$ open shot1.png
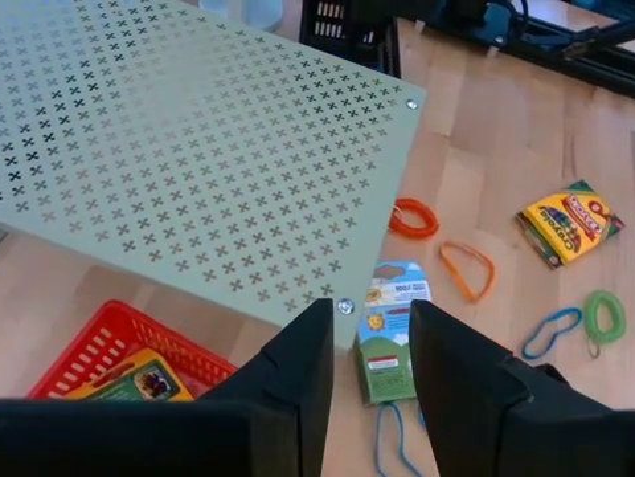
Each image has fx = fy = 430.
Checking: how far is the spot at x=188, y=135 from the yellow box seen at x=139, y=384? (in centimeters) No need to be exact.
18 cm
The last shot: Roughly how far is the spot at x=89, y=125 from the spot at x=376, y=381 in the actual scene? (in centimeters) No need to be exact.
27 cm
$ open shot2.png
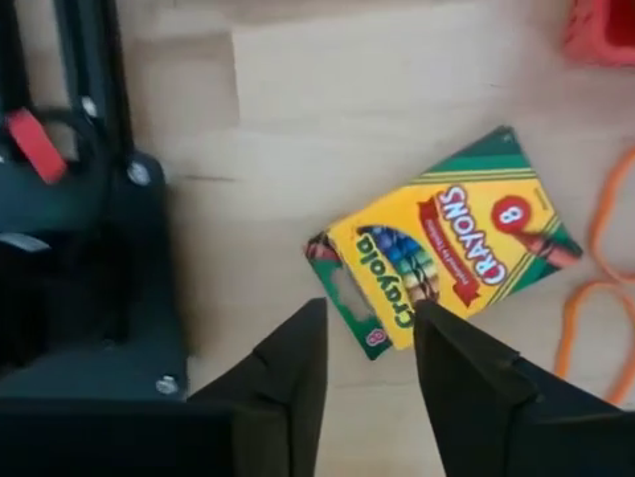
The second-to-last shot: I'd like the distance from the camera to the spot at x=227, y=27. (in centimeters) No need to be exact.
33 cm
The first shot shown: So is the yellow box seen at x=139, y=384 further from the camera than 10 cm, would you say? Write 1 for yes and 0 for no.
1
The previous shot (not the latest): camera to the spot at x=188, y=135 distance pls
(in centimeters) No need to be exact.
28 cm
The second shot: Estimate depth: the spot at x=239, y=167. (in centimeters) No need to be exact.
22 cm
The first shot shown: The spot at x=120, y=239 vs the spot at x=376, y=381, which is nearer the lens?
The spot at x=120, y=239
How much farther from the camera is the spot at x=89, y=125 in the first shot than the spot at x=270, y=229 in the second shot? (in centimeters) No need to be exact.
5 cm
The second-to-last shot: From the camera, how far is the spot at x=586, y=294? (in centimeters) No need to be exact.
43 cm
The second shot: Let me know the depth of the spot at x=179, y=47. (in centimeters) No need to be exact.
22 cm
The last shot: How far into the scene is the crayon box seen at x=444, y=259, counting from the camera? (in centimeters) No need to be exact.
20 cm
